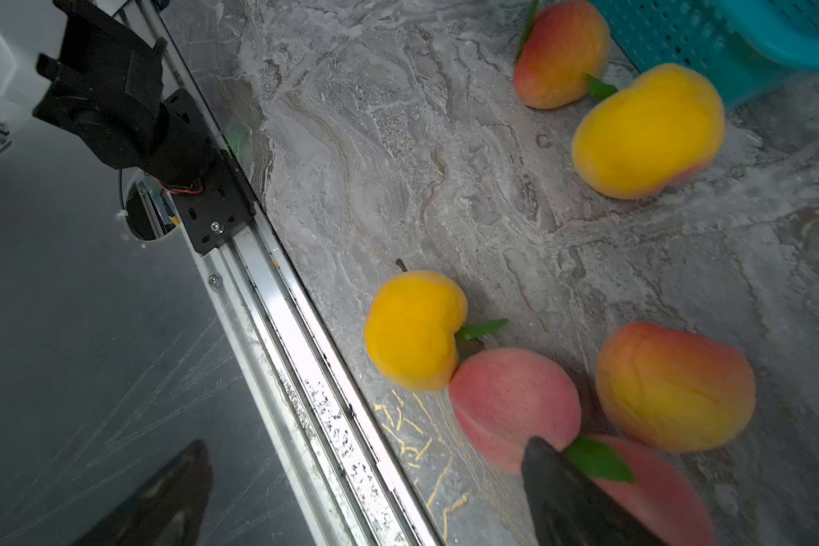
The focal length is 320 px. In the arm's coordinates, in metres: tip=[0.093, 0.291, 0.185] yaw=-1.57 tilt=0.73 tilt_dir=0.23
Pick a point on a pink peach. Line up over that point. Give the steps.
Pink peach: at (515, 407)
Where the gripper would land: (415, 397)
Gap right in the picture: about 0.062 m
Gap up in the picture: about 0.003 m
Picture right, in the arm's axes = (cos(yaw), sin(yaw)) = (cos(-1.57), sin(-1.57)) = (0.001, -1.000)
Picture up, in the arm's axes = (-sin(yaw), cos(yaw)) = (1.000, 0.001)
Move = gap right * picture right + gap up * picture up = 0.062 * (0.001, -1.000) + 0.003 * (1.000, 0.001) = (0.003, -0.062) m
New position = tip + move = (0.093, 0.291) + (0.003, -0.062) = (0.096, 0.229) m
Distance to move = sqrt(0.003^2 + (-0.062)^2) = 0.062 m
Lined up already (within 0.02 m)? 0.062 >= 0.02, so no
